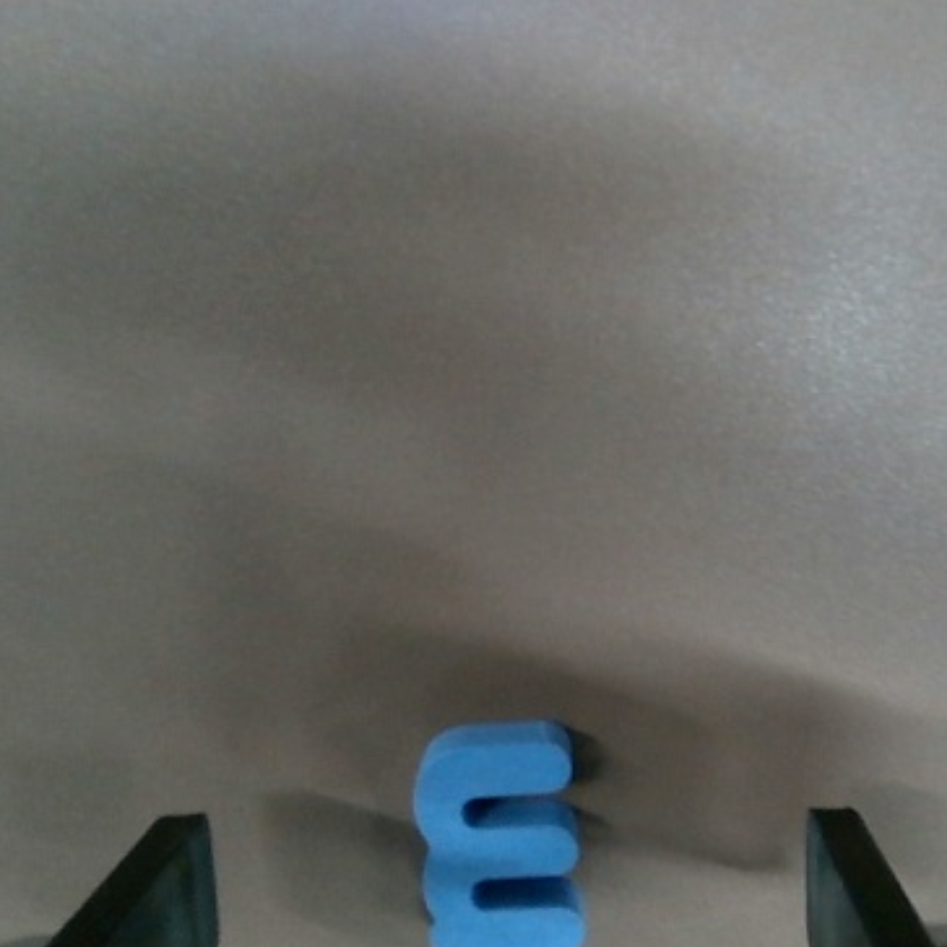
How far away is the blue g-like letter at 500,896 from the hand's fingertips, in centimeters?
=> Roughly 1.1 centimeters
